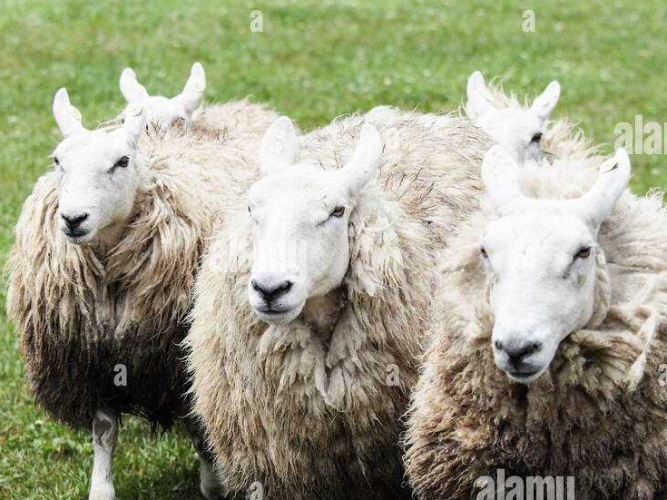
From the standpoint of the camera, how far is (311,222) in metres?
4.24

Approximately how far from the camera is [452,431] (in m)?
3.87

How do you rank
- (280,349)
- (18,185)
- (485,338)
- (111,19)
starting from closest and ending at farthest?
(485,338), (280,349), (18,185), (111,19)

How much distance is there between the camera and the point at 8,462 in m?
6.07

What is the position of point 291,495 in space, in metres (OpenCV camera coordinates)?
(-0.16, 0.94, 4.62)

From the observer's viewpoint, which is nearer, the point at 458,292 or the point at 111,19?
the point at 458,292

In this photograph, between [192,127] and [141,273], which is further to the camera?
[192,127]

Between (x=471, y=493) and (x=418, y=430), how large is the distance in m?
0.27

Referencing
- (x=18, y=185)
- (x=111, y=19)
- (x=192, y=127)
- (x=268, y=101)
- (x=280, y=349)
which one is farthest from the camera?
(x=111, y=19)

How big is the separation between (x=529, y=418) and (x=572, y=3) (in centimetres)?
1536

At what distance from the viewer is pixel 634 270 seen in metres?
3.83

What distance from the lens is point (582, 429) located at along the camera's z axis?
12.2ft

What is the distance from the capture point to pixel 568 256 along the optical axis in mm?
3514

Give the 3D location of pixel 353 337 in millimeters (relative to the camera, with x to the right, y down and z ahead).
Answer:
(73, 322, 4461)

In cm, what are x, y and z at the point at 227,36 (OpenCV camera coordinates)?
(-142, -284, 1618)

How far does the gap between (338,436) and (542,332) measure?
130cm

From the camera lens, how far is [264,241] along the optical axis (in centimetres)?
420

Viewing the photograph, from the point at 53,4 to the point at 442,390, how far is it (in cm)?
1501

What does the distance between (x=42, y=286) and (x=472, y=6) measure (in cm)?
1325

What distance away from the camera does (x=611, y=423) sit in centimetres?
369

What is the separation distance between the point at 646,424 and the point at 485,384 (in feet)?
1.61

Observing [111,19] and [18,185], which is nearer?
[18,185]

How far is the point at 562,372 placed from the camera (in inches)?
145
